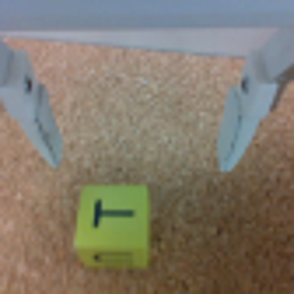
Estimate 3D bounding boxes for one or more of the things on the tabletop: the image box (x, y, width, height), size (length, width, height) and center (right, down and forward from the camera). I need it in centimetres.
1. yellow-green letter cube: [74, 186, 76, 84]; [3.6, 3.3, 3.5]; [-1.5, 4.5, 19.9] cm

